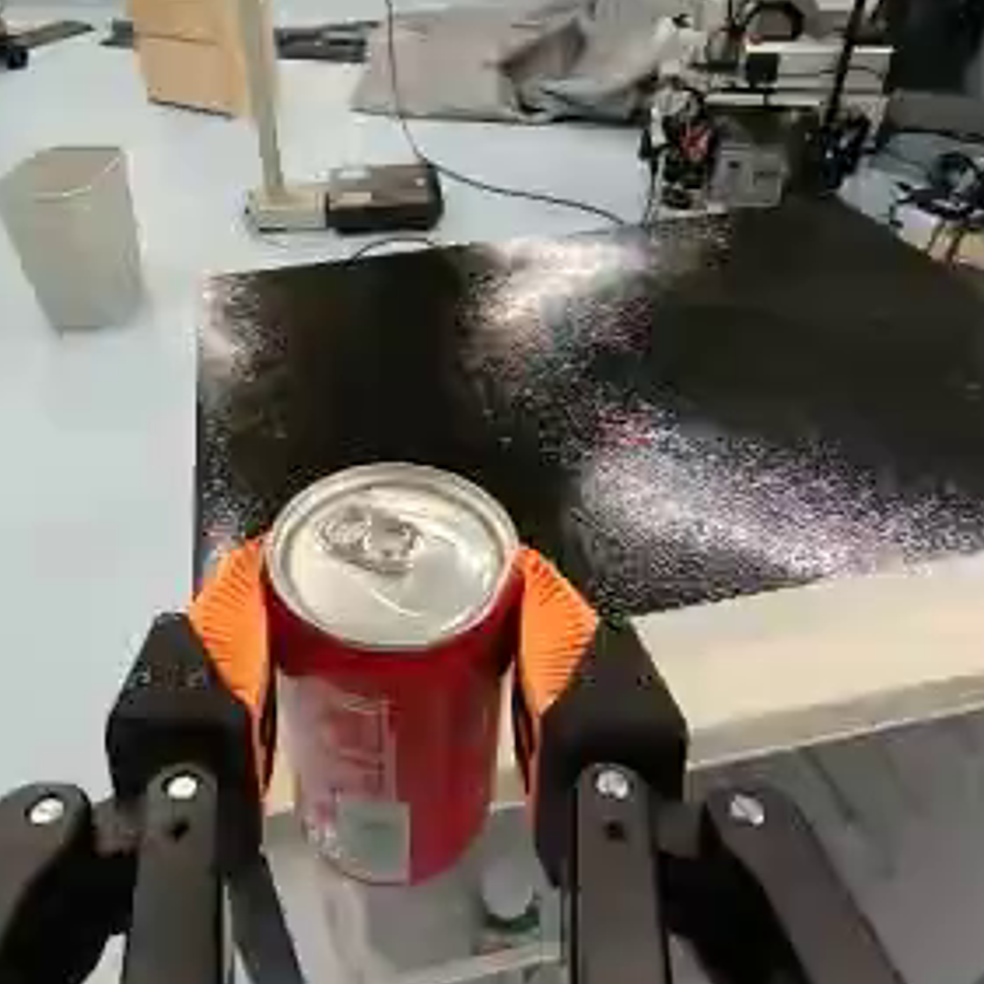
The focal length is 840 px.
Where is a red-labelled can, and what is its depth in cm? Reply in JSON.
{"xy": [390, 565], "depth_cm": 17.9}
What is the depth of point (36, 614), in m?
1.39
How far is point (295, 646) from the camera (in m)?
0.17
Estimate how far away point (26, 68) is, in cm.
436.9
